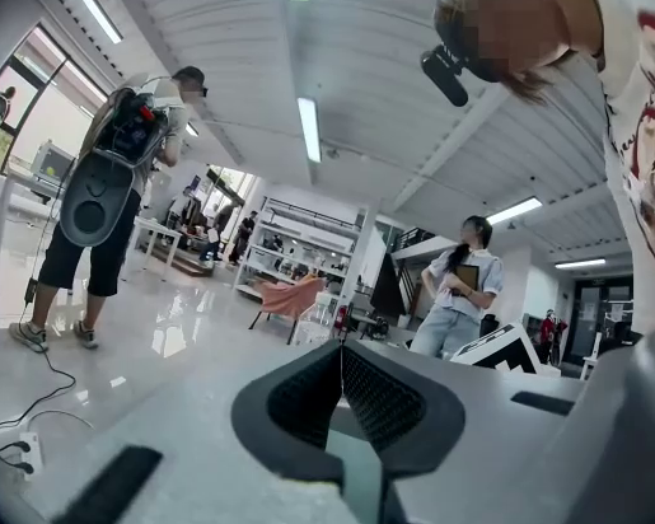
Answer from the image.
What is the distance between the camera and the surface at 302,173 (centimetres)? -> Looks like 400.5 centimetres.
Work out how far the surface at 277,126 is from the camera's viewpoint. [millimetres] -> 2631 millimetres, roughly.
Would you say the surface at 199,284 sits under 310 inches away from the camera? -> Yes.
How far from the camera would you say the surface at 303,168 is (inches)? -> 147.9 inches from the camera.
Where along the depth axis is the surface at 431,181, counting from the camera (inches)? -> Approximately 101.2 inches.
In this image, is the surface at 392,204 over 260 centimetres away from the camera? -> Yes.
